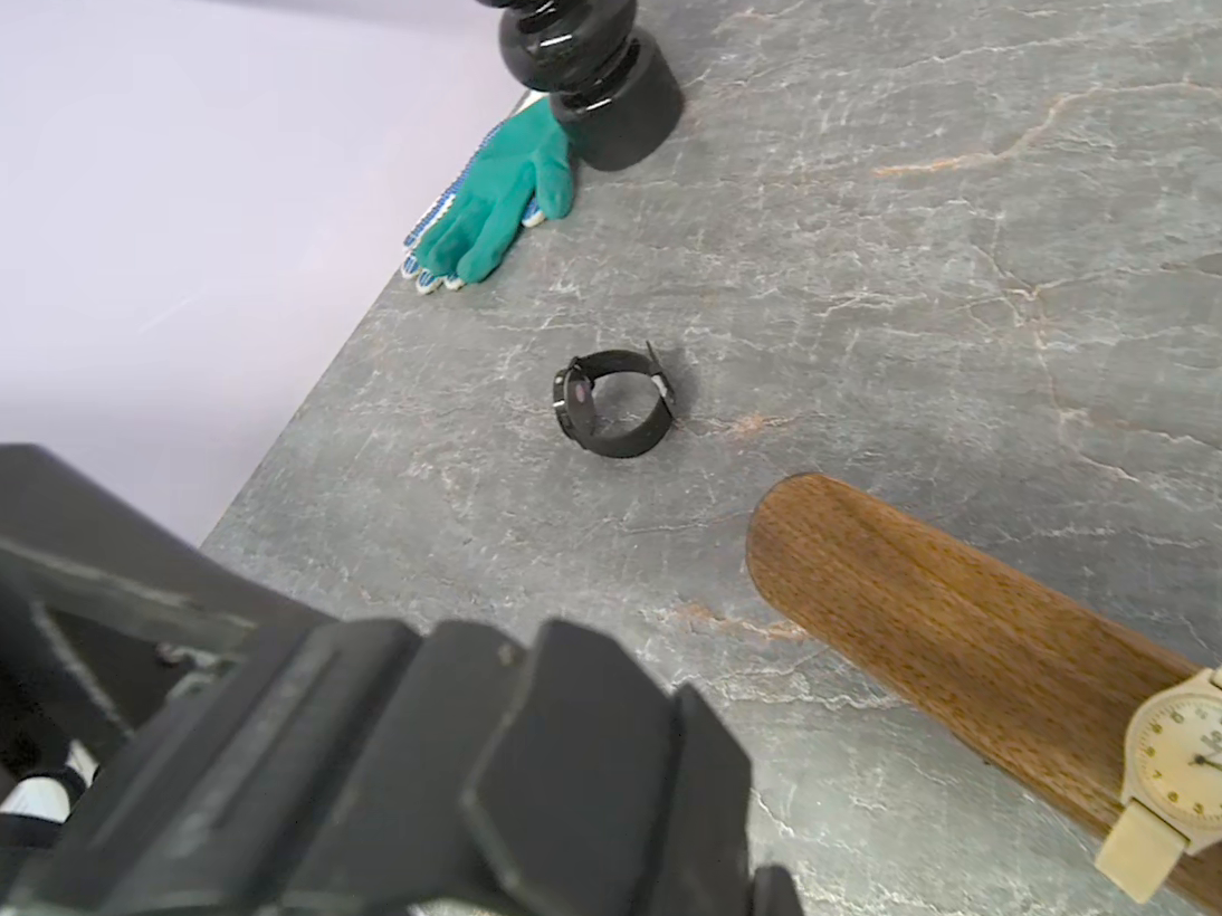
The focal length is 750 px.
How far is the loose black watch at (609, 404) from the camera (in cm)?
42.9
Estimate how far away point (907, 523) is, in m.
0.242
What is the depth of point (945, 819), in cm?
28.0
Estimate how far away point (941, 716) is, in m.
0.223
